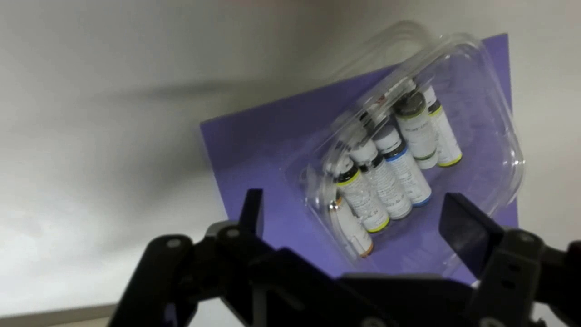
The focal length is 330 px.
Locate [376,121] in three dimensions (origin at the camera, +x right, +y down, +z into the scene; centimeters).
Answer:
(6.6, -3.4, 26.0)

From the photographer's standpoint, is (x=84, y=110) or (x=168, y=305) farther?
(x=84, y=110)

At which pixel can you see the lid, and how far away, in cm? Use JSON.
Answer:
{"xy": [476, 86], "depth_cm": 34.1}

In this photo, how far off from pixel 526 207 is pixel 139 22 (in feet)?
1.53

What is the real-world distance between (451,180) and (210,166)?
24.7 centimetres

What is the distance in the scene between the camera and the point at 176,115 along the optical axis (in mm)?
225

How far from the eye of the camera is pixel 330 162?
26.0 cm

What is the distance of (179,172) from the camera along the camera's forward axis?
23.2 cm

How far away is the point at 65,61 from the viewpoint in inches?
7.70

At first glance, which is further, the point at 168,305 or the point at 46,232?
the point at 46,232

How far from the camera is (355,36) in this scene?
0.905ft

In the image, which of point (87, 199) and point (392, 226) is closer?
point (87, 199)

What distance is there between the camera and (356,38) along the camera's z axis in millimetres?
276

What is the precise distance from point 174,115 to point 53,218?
97 mm

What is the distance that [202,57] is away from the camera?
227 millimetres

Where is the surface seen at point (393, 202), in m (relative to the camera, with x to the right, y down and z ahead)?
(0.086, 0.032, 0.285)

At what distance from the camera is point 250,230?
0.12 metres

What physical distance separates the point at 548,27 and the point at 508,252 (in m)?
0.41
